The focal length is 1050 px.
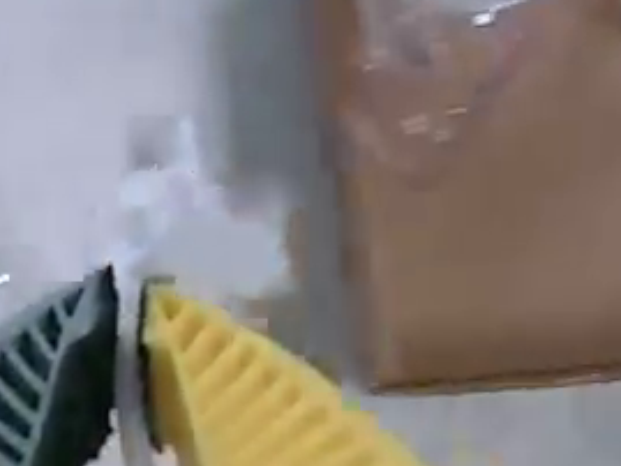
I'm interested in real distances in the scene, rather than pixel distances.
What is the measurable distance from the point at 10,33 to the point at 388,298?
0.469 feet

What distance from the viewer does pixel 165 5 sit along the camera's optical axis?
0.327 meters

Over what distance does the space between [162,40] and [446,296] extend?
0.117 m

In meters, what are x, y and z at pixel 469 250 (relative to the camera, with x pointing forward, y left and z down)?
(0.317, -0.046, 0.005)

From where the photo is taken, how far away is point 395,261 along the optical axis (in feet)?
1.031

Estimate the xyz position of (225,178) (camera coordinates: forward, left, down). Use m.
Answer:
(0.318, 0.026, -0.016)

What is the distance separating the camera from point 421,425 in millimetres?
310

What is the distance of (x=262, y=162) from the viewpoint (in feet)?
1.050

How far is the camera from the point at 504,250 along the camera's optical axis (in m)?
0.319

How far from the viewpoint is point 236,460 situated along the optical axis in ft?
0.337

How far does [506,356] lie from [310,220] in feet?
0.220

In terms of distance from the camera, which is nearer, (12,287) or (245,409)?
(245,409)

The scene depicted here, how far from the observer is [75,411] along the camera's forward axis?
0.367 ft

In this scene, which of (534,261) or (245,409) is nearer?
(245,409)

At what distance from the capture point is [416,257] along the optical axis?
0.315m

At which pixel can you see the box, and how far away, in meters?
(564, 344), 0.317 meters

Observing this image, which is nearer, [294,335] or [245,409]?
[245,409]

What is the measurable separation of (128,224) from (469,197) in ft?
0.334
